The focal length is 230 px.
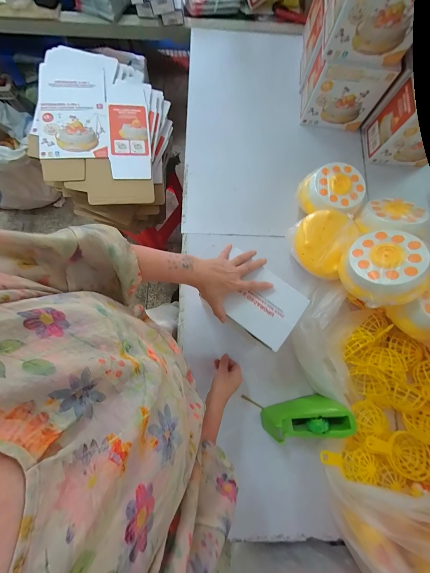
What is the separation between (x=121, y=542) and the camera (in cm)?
16.9

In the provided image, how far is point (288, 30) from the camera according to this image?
78.5cm

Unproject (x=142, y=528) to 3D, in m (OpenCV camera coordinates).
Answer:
(-0.058, 0.193, 0.187)

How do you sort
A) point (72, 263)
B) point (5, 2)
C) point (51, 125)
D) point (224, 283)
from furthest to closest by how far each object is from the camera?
point (5, 2) > point (51, 125) > point (224, 283) > point (72, 263)

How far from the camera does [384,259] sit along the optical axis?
0.508 meters

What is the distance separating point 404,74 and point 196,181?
73.6 cm

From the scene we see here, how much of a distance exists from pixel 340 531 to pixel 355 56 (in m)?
1.119

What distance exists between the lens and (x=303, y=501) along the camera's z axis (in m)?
0.585

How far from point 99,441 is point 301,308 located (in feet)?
1.325

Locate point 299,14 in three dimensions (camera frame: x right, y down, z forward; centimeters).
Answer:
(29.5, -95.2, 82.2)

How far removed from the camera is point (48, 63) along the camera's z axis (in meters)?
0.730

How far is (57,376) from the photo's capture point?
0.630ft

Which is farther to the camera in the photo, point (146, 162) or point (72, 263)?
point (146, 162)

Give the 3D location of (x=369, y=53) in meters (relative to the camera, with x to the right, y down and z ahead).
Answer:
(0.361, -0.543, 0.547)

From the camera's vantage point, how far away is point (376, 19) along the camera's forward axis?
482mm

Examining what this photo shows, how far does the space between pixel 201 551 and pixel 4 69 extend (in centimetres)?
179.0

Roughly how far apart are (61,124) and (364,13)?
2.655 ft

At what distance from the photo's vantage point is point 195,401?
14.77 inches

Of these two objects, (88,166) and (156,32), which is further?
(156,32)

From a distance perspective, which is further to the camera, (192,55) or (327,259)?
(192,55)

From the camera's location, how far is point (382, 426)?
586 millimetres

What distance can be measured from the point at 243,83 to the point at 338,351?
0.946 meters

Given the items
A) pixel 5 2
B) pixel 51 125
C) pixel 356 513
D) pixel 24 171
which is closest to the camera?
pixel 356 513
